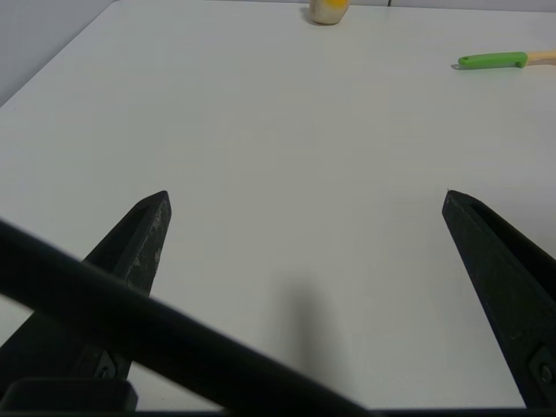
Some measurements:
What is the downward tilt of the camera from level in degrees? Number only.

45

